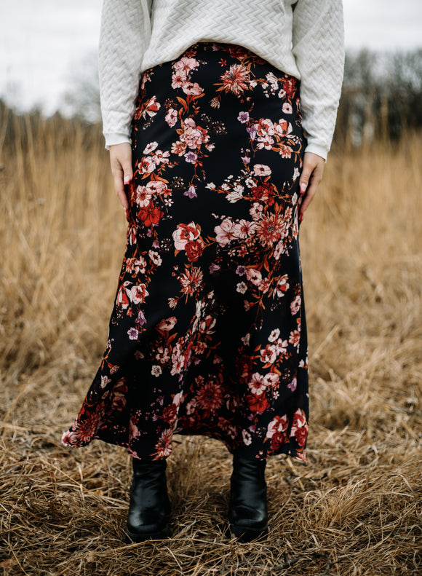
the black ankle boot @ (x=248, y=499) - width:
0.08 m.
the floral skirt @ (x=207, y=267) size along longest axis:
0.85 m.
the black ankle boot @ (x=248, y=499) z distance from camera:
1.66 m.
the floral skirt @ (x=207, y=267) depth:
1.53 m.
